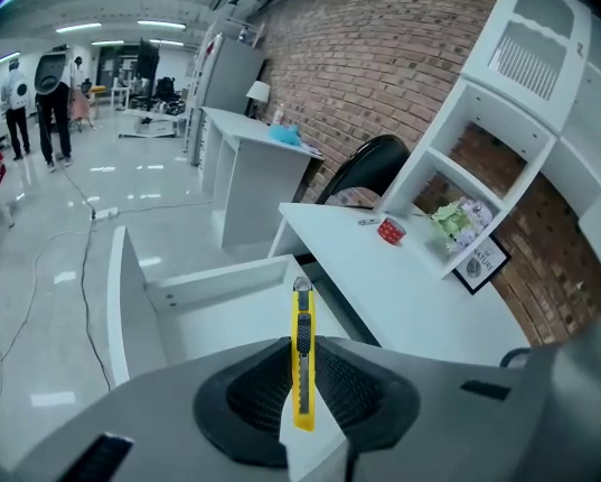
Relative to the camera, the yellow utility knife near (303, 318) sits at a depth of 111 mm.
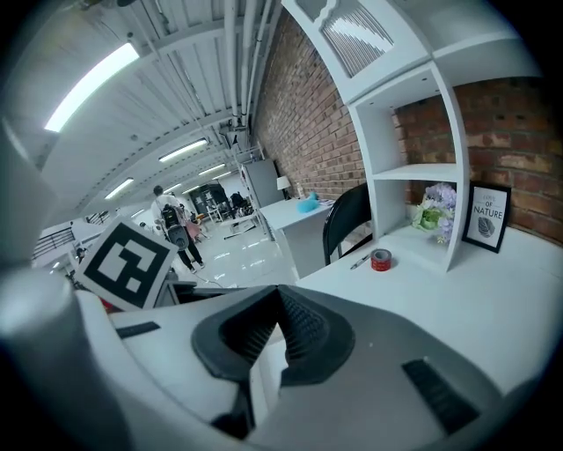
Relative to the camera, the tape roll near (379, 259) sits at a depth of 328 mm.
